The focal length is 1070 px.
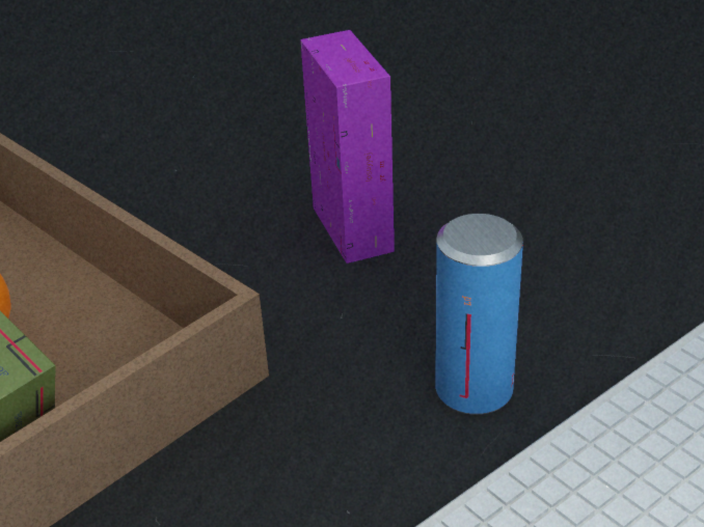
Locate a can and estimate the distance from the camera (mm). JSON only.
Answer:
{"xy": [477, 311], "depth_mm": 668}

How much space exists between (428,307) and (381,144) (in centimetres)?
12.9

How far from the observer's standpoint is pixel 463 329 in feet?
2.228

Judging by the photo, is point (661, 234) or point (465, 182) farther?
point (465, 182)

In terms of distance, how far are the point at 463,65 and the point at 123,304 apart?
490 millimetres

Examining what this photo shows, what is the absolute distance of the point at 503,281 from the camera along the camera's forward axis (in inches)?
25.88

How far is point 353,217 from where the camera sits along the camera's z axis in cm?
84.4

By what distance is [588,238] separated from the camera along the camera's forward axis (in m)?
0.883

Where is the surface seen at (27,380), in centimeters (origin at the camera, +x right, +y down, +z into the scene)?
(-19.6, 7.1, 64.3)

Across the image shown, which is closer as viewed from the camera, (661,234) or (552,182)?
(661,234)

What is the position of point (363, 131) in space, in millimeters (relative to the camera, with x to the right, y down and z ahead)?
(9, -99, 802)

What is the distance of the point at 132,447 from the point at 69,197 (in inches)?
9.73

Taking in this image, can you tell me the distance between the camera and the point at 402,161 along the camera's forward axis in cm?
99.1

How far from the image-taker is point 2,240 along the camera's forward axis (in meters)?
0.912

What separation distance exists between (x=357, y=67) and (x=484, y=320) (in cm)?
23.2

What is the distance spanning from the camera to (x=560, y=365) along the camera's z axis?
76.2 centimetres

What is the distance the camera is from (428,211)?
0.924 metres
